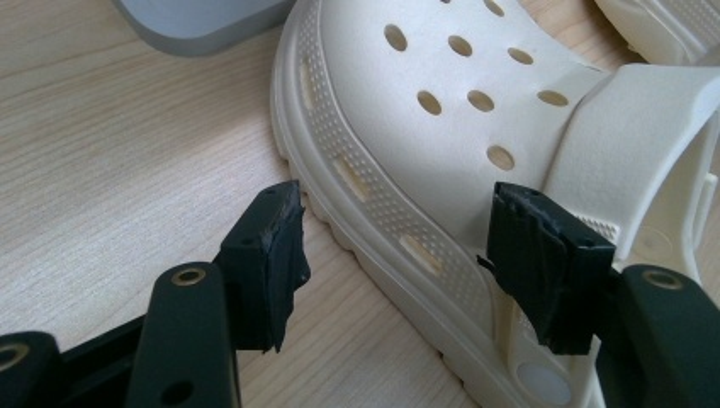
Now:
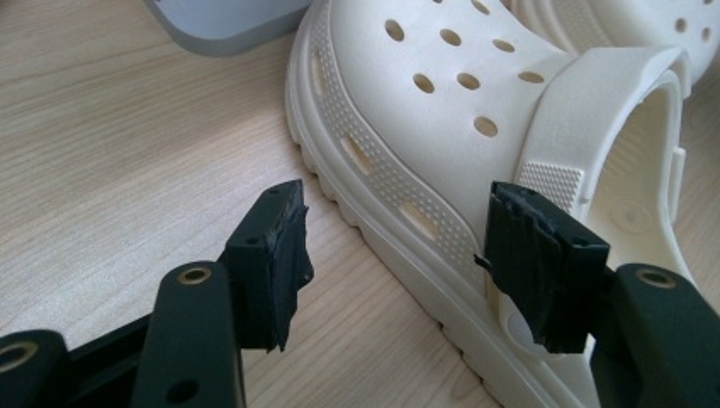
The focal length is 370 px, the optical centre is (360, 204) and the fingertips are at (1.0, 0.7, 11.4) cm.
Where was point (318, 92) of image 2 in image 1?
[307, 105]
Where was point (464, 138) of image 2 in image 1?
[475, 170]
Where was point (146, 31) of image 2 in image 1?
[108, 27]
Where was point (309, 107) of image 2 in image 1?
[297, 121]
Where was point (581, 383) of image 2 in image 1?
out of view
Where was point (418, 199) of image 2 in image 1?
[421, 234]
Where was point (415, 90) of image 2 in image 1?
[419, 111]
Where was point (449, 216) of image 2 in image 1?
[454, 254]
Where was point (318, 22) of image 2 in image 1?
[306, 24]
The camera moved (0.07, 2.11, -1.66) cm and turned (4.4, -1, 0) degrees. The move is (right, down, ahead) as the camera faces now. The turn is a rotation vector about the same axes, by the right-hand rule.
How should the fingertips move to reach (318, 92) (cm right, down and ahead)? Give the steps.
Match in image 1: (307, 105)
Lens distortion: small
With the camera's turn undone = (307, 105) rotated by (-4.4, 1, 0) degrees = (314, 135)
Parallax in y = 135 - 92 = 43 px
Pixels from centre = 135 - 204 = -69 px
Depth = (focal length · move down - pixels from centre · move ahead) / parallax = (370 · 2.11 - (-69) · (-1.66)) / 43 = (780.7 - 114.54) / 43 = 666.16 / 43 = 15.5 cm
Right of the camera = (x - centre x) · depth / focal length = (318 - 360) · 15.5 / 370 = -1.8 cm
Down from the camera = (y - centre y) · depth / focal length = (92 - 204) · 15.5 / 370 = -4.7 cm
From the fingertips = (right, down, depth) - fingertips = (-1.8, -4.7, 15.5) - (1.0, 0.7, 11.4) = (-2.8, -5.4, 4.1) cm
If I closed now, would that point be between the fingertips? no
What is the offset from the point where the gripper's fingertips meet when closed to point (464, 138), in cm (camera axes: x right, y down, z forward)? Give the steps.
Match in image 1: (475, 170)
Lens distortion: small
With the camera's turn undone = (475, 170) rotated by (-4.4, 1, 0) degrees = (482, 198)
Parallax in y = 198 - 138 = 60 px
Pixels from centre = 198 - 204 = -6 px
Depth = (focal length · move down - pixels from centre · move ahead) / parallax = (370 · 2.11 - (-6) · (-1.66)) / 60 = (780.7 - 9.96) / 60 = 770.74 / 60 = 12.8 cm
Right of the camera = (x - centre x) · depth / focal length = (464 - 360) · 12.8 / 370 = 3.6 cm
Down from the camera = (y - centre y) · depth / focal length = (138 - 204) · 12.8 / 370 = -2.3 cm
From the fingertips = (right, down, depth) - fingertips = (3.6, -2.3, 12.8) - (1.0, 0.7, 11.4) = (2.6, -3.0, 1.4) cm
If I closed now, would that point be between the fingertips? no
